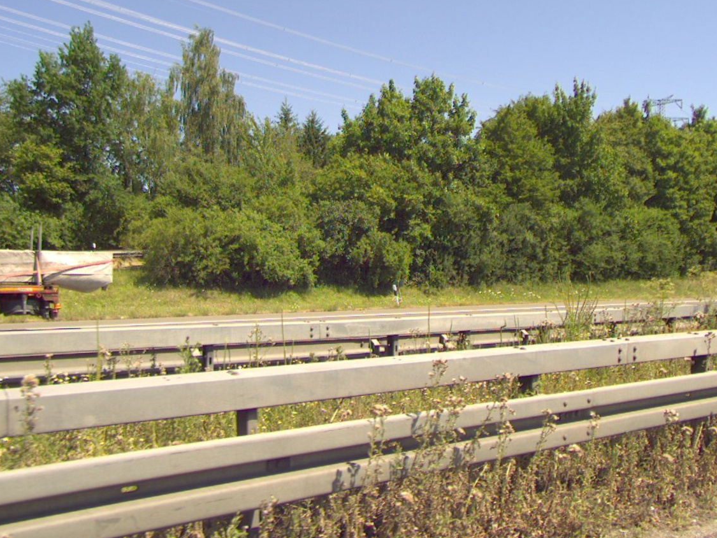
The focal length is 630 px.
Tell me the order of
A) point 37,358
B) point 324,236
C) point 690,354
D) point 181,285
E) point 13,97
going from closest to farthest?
point 37,358, point 690,354, point 181,285, point 324,236, point 13,97

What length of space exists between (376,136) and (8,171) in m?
29.4

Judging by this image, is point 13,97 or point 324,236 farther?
point 13,97

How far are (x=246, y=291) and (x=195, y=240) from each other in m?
3.16

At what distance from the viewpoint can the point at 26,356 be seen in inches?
186

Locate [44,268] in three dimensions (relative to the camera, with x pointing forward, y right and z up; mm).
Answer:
(14065, -7355, 18)

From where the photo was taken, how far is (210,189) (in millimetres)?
30504

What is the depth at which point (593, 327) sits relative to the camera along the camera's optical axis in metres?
7.74

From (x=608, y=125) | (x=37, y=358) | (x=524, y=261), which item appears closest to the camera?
(x=37, y=358)

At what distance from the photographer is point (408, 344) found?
6061mm

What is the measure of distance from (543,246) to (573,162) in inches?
454

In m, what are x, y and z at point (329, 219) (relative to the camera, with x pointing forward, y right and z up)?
(31.25, -1.52, 2.36)

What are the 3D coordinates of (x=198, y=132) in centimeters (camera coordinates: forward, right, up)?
(4880, -1281, 1043)

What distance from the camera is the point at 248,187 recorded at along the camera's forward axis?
33206 millimetres

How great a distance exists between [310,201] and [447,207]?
24.6 ft

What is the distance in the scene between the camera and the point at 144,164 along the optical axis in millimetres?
47239

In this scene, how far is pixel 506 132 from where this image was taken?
41.5 meters

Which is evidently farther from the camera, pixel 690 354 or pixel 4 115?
pixel 4 115

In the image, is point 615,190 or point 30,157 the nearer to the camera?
point 30,157

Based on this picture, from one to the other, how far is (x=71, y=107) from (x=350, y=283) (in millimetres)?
23560

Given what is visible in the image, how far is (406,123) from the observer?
3888 centimetres

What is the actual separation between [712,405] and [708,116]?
238 feet

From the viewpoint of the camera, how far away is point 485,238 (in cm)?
3776
